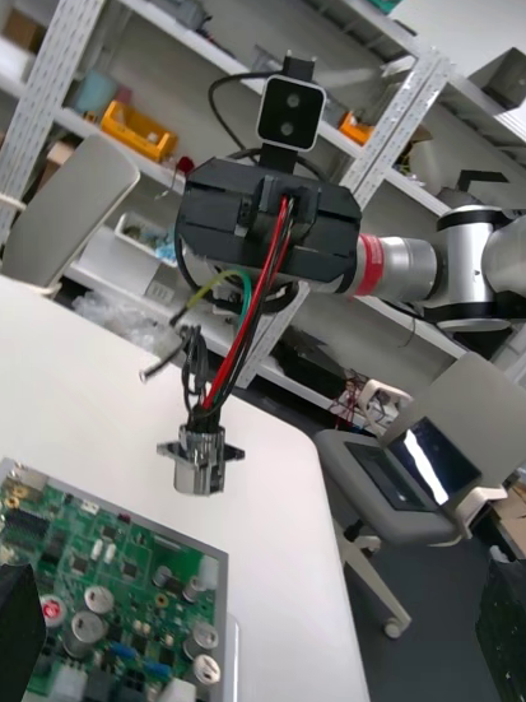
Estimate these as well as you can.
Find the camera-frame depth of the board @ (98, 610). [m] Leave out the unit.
0.30
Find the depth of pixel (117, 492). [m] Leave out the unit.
0.63
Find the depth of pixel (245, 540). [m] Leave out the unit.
0.68
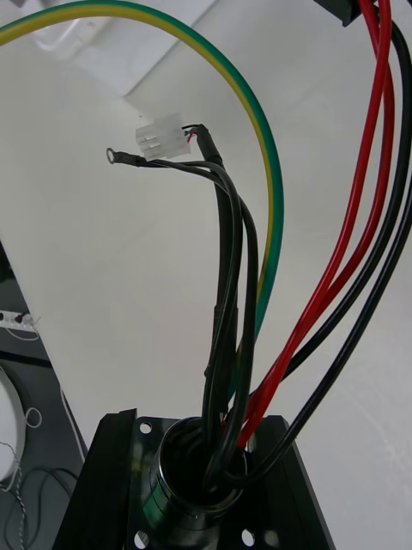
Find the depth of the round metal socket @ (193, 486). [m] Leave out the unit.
0.08
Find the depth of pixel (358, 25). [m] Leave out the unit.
0.27
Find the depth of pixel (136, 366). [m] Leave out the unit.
0.35
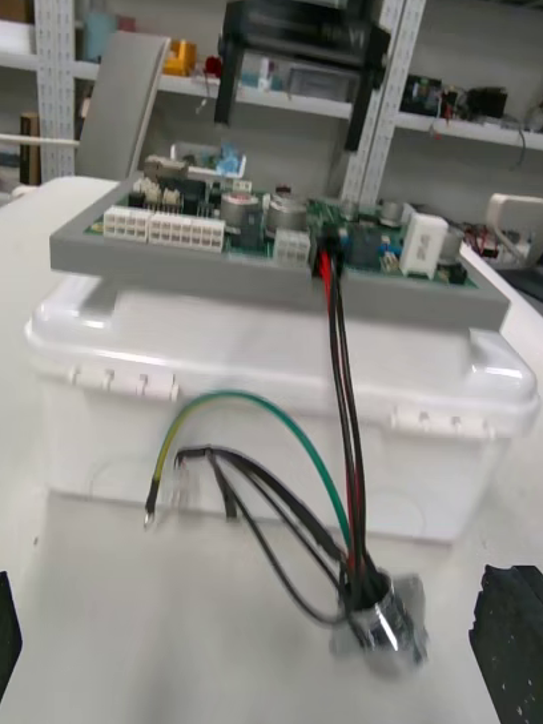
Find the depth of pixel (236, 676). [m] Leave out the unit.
0.22
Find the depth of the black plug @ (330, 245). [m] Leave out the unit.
0.23
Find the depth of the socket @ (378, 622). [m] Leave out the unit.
0.20
